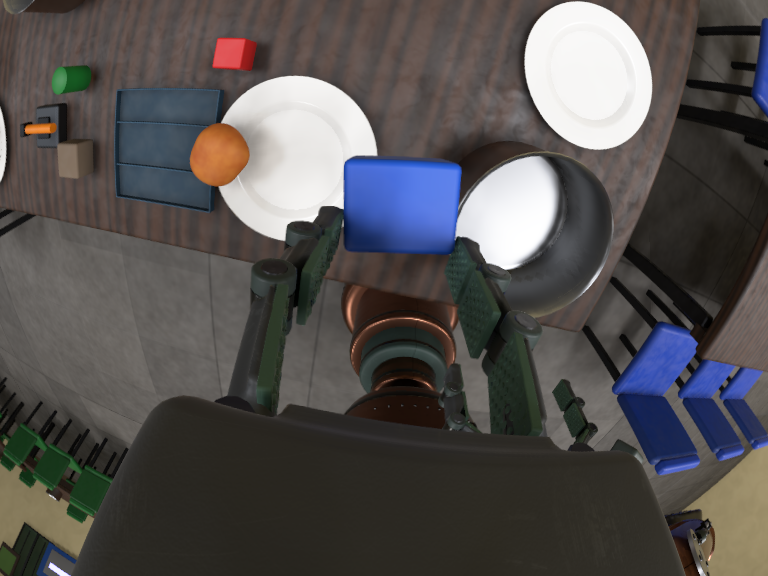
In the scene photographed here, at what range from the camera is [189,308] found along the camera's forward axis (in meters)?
1.67

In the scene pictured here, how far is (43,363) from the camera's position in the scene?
213.3 centimetres

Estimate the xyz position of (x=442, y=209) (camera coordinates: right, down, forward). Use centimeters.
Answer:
(3.0, -4.0, 16.9)

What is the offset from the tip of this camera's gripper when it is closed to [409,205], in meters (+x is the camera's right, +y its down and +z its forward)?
(0.006, -0.026, -0.002)

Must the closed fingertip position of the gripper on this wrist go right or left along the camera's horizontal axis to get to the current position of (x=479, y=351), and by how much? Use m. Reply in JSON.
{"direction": "right", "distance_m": 0.032}

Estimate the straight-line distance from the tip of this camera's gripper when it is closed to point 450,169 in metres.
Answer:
0.05

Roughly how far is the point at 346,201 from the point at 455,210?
56mm

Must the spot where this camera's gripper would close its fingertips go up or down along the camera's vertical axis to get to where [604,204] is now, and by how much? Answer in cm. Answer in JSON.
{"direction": "up", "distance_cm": 10.1}

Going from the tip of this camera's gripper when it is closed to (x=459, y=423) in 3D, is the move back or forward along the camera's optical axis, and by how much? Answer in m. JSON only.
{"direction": "forward", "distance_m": 0.113}

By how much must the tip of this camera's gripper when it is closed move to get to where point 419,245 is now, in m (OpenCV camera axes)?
(0.012, -0.007, 0.007)

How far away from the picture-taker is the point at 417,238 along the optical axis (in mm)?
175

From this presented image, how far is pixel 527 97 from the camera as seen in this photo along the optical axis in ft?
1.48

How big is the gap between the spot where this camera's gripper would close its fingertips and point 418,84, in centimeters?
41.0

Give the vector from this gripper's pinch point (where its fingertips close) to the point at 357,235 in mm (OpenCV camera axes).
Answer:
(-20, -12, 5)

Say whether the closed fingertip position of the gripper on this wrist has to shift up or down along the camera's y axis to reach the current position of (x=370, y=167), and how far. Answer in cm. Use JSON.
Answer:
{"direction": "up", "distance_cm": 4.4}

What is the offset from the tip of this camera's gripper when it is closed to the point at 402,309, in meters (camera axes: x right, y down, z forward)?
(0.054, 0.086, 0.939)

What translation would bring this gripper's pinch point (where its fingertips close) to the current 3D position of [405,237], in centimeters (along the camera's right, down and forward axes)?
(0.5, -1.1, 0.6)

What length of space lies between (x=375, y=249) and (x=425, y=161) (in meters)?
0.05

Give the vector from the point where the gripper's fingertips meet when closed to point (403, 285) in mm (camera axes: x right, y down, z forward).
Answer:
(30, 11, 464)

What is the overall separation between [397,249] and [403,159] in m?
0.05
